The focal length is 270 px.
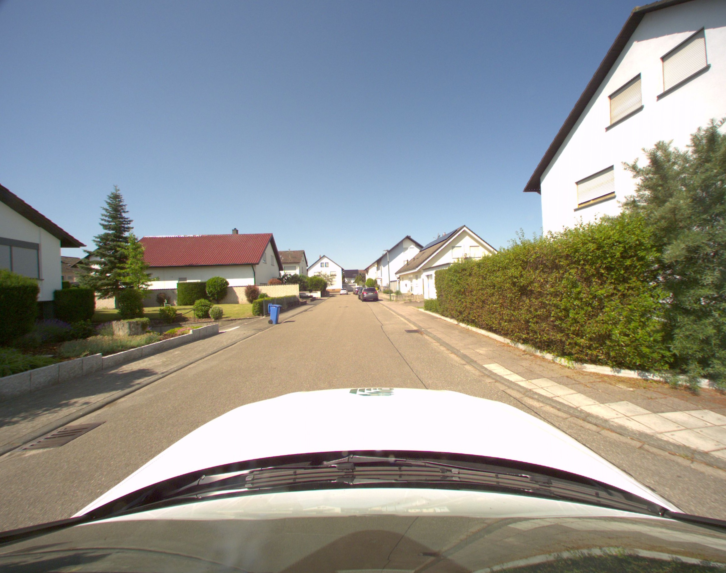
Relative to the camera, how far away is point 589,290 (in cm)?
411

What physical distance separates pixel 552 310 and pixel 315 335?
6532 millimetres

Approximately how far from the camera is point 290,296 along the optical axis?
76.1ft

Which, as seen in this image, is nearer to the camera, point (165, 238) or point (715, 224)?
point (715, 224)

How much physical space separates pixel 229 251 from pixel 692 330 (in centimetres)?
3276

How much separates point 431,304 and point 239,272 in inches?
883

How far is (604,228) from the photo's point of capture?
3959 mm

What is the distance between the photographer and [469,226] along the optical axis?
29.1 metres

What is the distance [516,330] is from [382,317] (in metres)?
7.91

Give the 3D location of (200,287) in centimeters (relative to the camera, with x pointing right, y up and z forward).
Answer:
(-1491, -24, 2419)

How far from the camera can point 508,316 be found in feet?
20.3

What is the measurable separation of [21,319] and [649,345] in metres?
13.3

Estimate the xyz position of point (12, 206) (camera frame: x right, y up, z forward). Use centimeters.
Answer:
(-1497, 326, 1144)

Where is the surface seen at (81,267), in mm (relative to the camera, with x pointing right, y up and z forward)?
(-22376, 1322, 21185)

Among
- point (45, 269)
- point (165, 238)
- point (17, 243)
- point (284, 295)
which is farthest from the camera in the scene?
point (165, 238)

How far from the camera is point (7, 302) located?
674cm

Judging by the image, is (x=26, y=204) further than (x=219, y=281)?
No

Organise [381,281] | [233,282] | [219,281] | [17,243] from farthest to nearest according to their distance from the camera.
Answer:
[381,281]
[233,282]
[219,281]
[17,243]

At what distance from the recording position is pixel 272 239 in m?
33.9

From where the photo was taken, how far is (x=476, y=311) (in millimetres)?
8019

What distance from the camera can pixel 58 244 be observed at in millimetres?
13568

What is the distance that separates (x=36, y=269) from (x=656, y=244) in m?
21.0
